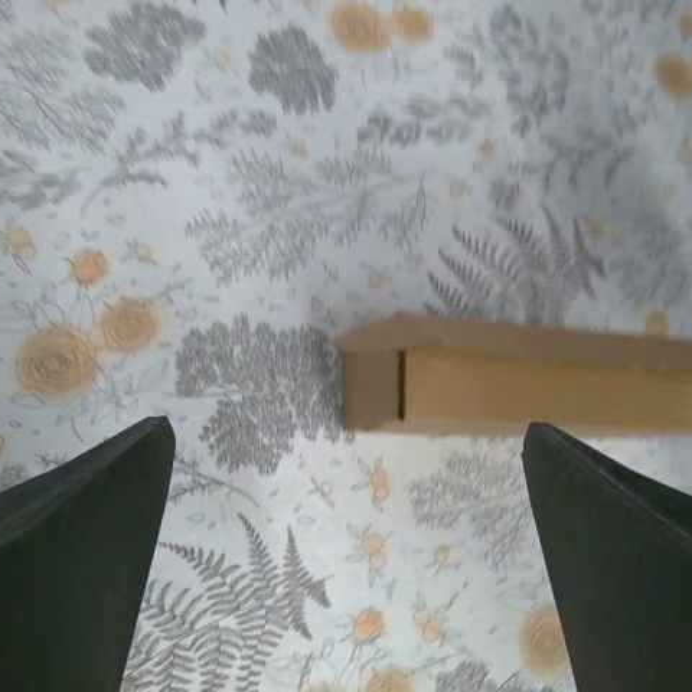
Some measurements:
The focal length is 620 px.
> Determine the left-right offset of the cardboard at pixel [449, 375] from the fingertips. No need to be exact. Tell me briefly.
That's 4 cm to the right.
> How far does the arm still need to advance before the fingertips are even with the cardboard? No need to be exact. Tell me briefly.
Looks like 9 cm.
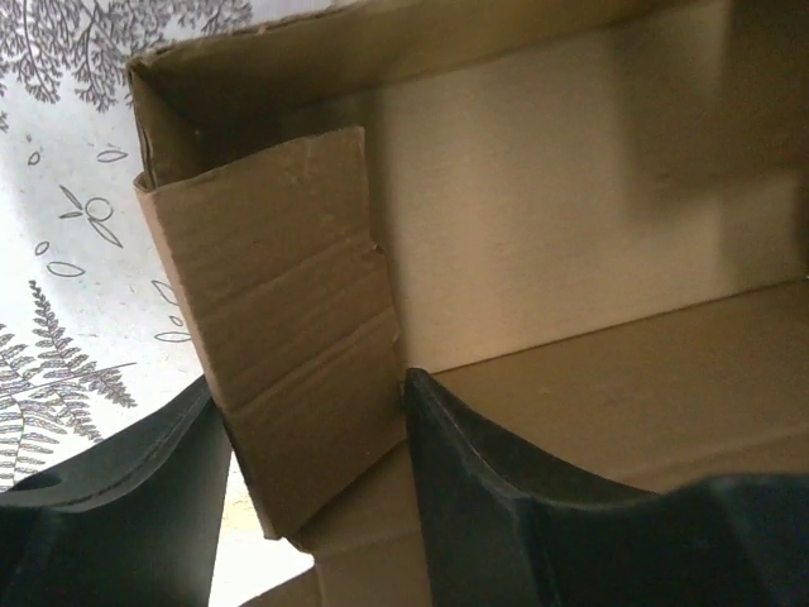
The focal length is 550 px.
> Determine the left-right offset of the box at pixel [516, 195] from the fingertips. No need to be exact. Tell me briefly.
That's 5 cm to the right.
> How far does the arm still need to advance before the fingertips are even with the box? No need to be exact. Tell me briefly.
Looks like 4 cm.
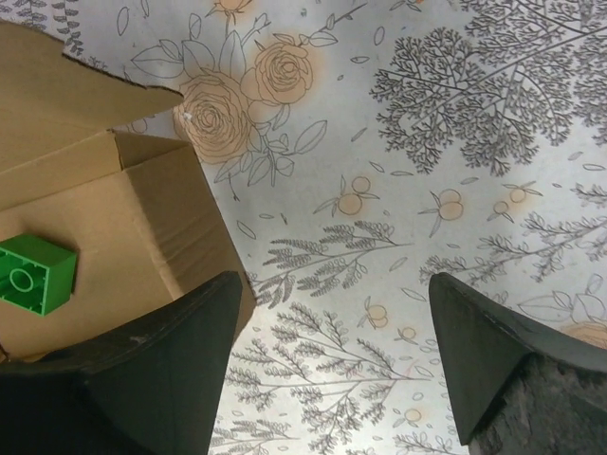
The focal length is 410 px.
> Determine the left-right offset of the green cube from the fingertips. No need to be exact. Tell me briefly.
That's 16 cm to the left.
> How far does the arm still need to advance before the fingertips are even with the box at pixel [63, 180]? No need to be exact. Tell me briefly.
Looks like 7 cm.
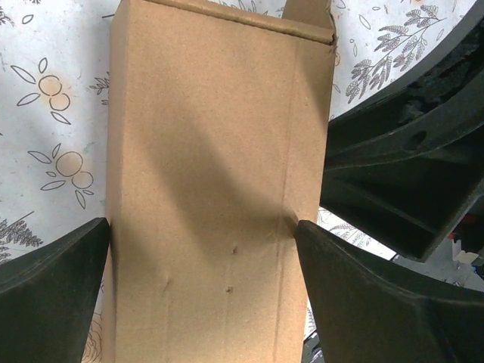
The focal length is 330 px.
> How far does the arm still need to advance before the fingertips are even with the cardboard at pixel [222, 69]? No need to be exact. Tell me briefly.
Looks like 3 cm.
